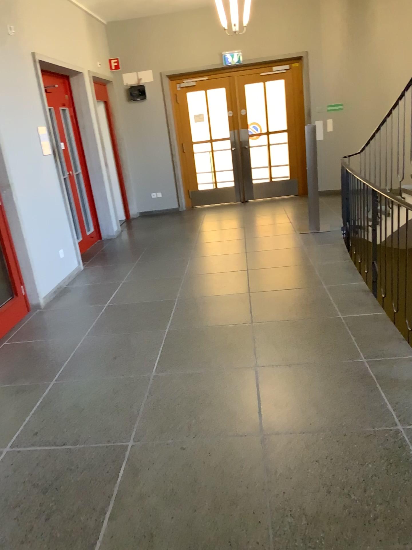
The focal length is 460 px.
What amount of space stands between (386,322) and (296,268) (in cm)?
147

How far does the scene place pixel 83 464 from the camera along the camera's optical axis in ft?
7.52

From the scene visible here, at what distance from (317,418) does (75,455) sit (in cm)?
128

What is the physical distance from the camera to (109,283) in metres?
4.94

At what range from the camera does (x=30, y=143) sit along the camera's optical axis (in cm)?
462

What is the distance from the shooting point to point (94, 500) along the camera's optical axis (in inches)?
80.8

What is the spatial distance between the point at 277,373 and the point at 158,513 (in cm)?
120

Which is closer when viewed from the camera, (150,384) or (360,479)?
(360,479)

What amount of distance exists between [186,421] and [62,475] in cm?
69

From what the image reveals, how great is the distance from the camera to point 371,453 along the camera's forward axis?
2135mm

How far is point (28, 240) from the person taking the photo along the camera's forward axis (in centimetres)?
436

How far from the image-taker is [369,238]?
3.82 metres

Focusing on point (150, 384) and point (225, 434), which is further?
point (150, 384)

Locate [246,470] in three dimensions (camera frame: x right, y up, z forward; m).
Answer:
(0.19, -0.94, 2.12)

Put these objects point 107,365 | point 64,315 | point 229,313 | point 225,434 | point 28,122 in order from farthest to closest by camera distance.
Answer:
point 28,122, point 64,315, point 229,313, point 107,365, point 225,434

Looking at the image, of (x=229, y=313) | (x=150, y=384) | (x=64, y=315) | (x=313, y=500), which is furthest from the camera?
(x=64, y=315)

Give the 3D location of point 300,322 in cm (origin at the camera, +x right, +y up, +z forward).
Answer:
(74, -41, 355)

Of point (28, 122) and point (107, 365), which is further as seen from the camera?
point (28, 122)

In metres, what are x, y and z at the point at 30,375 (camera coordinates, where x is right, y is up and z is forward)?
(-1.24, -0.76, 3.23)

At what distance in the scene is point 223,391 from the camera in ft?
9.09

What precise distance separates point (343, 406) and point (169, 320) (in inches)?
69.3

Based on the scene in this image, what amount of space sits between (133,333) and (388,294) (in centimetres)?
201

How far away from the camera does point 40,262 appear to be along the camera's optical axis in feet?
15.1
